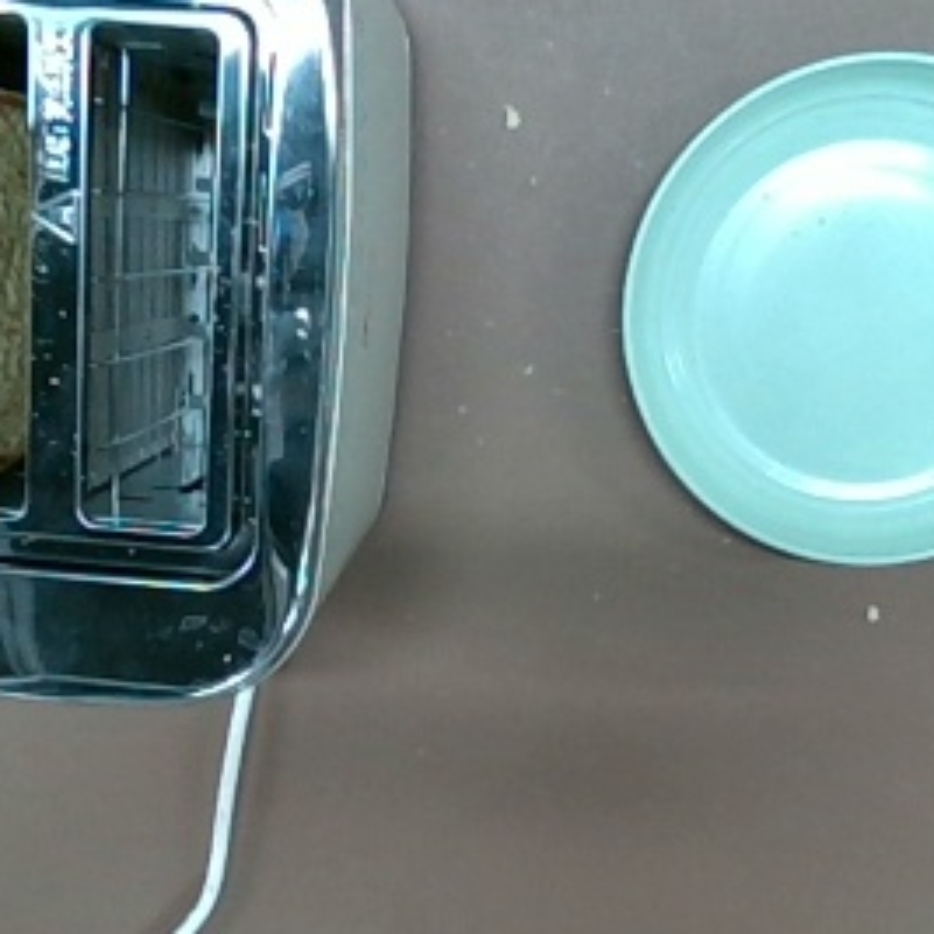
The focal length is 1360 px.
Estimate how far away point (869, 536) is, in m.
0.550
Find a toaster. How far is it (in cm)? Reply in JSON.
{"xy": [89, 246], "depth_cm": 37.6}
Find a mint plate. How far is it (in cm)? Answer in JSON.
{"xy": [883, 306], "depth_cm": 54.2}
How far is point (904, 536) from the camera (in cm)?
55.0
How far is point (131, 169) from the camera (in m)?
0.399
